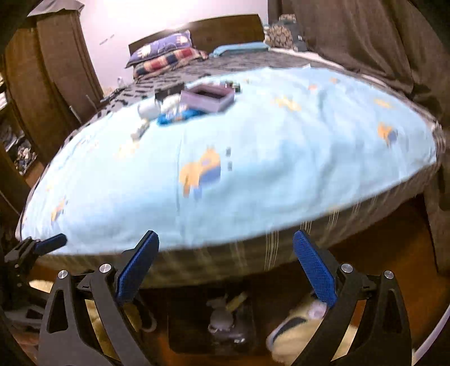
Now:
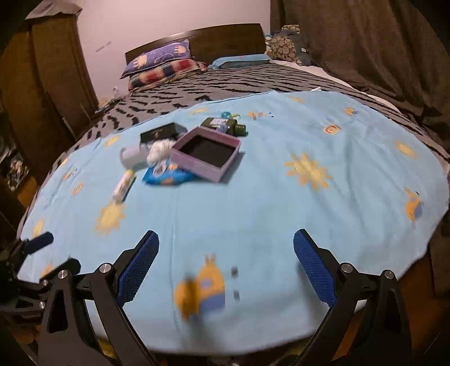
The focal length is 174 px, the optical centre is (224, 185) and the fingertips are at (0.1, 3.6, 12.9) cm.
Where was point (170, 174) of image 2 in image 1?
[180, 114]
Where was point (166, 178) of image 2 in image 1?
[176, 117]
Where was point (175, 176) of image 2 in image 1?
[184, 114]
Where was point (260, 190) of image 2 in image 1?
[249, 114]
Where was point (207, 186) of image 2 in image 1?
[209, 116]
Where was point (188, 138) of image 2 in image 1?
[194, 90]
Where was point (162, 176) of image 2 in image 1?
[173, 116]
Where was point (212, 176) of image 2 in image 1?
[213, 108]
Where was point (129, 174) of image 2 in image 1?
[145, 122]
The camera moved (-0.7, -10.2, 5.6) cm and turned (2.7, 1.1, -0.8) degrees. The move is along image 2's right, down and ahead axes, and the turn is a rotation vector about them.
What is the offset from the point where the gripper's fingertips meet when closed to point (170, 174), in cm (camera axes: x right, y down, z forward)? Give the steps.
Same point in image 1: (180, 114)
Lens distortion: too large to triangulate
Estimated depth ≈ 24.1 cm
Right of the camera ≈ -7.8 cm
Down from the camera ≈ -1.5 cm
Offset = (right, down, depth) − fingertips = (-7.8, -1.5, 24.1) − (0.1, 3.6, 12.9) = (-7.9, -5.1, 11.2) cm
Between the fingers? no
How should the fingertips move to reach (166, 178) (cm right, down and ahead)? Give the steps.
Same point in image 1: (176, 117)
Lens distortion: too large to triangulate
Estimated depth ≈ 23.9 cm
Right of the camera ≈ -8.3 cm
Down from the camera ≈ -1.0 cm
Offset = (right, down, depth) − fingertips = (-8.3, -1.0, 23.9) − (0.1, 3.6, 12.9) = (-8.4, -4.6, 11.0) cm
Between the fingers? no
